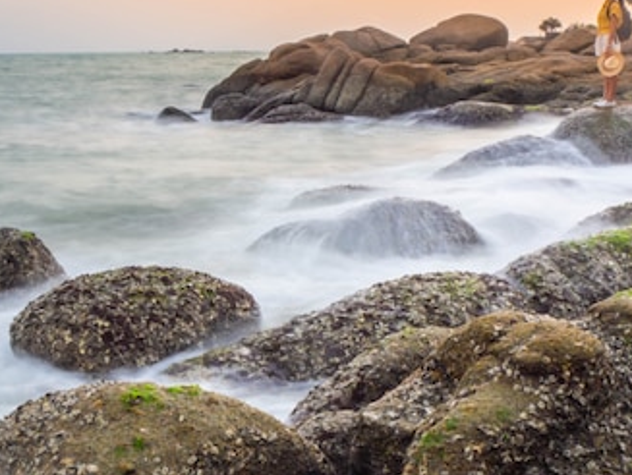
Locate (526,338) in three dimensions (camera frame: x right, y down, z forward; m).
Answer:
(1.16, 0.56, 4.59)

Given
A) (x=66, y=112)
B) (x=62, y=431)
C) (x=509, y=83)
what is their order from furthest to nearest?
(x=66, y=112), (x=509, y=83), (x=62, y=431)

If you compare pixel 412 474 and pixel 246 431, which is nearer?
pixel 412 474

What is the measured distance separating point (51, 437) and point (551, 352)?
2917 mm

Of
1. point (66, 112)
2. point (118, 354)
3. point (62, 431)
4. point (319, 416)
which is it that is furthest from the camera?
point (66, 112)

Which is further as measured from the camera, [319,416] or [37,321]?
[37,321]

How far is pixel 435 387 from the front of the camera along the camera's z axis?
5.01 m

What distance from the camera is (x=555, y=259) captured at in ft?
28.3

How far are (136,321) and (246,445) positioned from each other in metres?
3.56

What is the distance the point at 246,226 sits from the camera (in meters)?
15.7

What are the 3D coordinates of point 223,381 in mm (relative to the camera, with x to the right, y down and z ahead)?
(-823, 1278, 7450)

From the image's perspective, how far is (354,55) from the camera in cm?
3652

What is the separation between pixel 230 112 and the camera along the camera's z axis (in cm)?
3769

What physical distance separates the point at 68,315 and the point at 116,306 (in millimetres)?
472

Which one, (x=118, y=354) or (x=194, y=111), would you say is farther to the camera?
(x=194, y=111)

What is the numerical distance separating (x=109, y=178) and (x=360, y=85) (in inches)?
563

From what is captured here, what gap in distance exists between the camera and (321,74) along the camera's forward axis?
35142 mm

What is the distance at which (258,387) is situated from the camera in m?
7.39

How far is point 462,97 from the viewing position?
3287 centimetres

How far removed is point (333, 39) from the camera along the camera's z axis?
45.0 m

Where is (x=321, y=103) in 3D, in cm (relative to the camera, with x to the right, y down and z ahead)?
(24, -537, 3478)

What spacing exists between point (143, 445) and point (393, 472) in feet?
4.73

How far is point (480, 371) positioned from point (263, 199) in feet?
46.7
